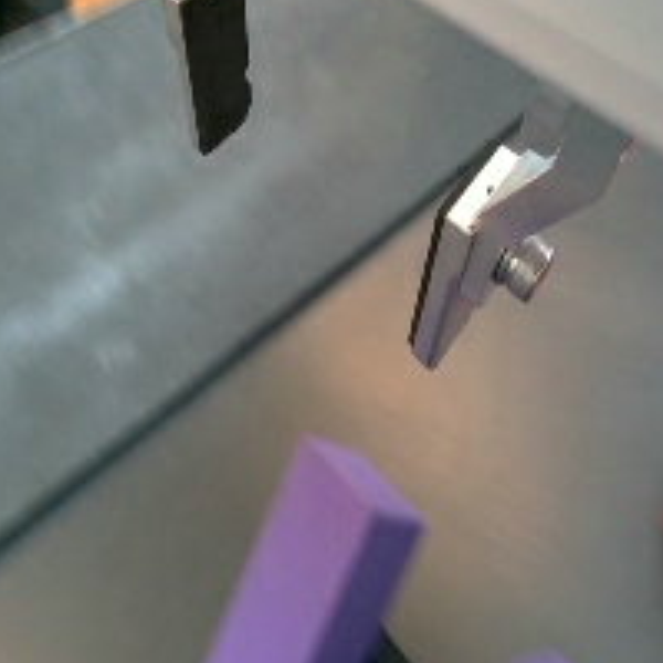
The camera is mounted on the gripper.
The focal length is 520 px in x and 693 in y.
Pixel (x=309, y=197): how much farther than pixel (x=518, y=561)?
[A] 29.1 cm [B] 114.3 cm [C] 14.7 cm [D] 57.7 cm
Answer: C
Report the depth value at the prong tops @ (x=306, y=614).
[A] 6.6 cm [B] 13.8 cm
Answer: B
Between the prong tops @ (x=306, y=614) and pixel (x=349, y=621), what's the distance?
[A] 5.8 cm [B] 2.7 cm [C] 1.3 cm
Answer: C
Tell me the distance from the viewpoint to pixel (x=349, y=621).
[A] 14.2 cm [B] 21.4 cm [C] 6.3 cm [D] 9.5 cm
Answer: A
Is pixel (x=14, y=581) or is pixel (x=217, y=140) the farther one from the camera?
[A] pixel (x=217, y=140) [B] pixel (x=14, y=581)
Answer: B
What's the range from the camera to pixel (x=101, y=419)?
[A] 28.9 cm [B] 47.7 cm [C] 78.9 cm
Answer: A
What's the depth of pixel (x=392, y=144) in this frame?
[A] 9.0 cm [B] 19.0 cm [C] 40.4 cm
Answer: C
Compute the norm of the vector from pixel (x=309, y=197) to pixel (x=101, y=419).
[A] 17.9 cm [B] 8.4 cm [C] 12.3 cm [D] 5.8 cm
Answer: A
